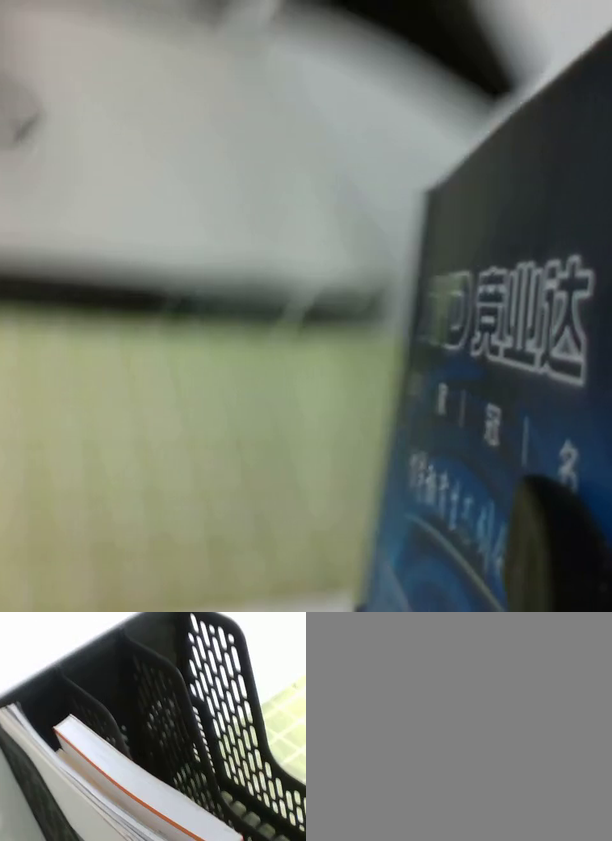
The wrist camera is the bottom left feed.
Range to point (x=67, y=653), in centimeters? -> 49.2 cm
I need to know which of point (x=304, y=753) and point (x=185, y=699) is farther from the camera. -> point (x=304, y=753)
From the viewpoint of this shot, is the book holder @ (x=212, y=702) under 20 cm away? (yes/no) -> no
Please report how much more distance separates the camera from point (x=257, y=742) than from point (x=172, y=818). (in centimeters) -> 25.4 cm
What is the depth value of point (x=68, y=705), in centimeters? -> 48.2 cm
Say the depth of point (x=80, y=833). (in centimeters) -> 42.4 cm
